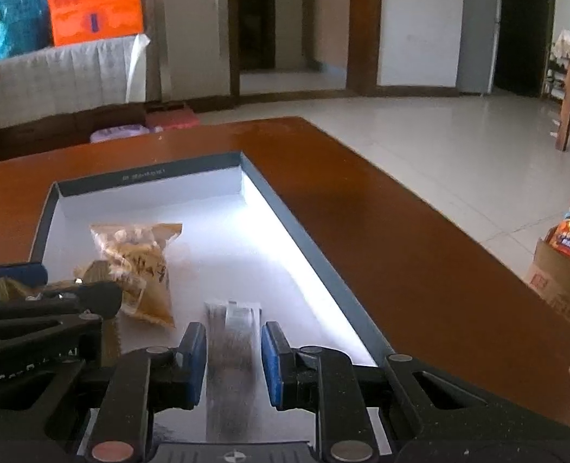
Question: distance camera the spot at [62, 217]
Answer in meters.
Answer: 0.313 meters

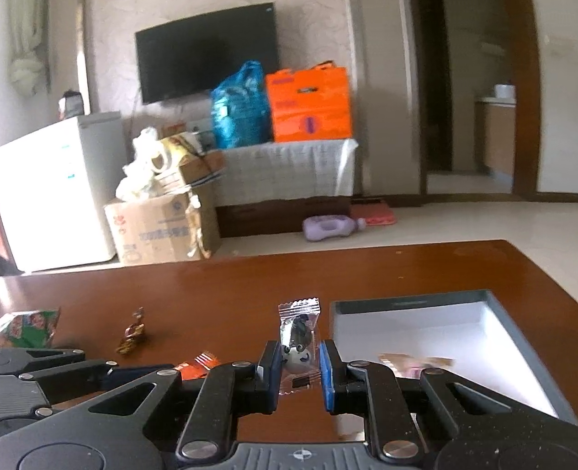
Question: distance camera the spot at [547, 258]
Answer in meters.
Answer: 1.393 meters

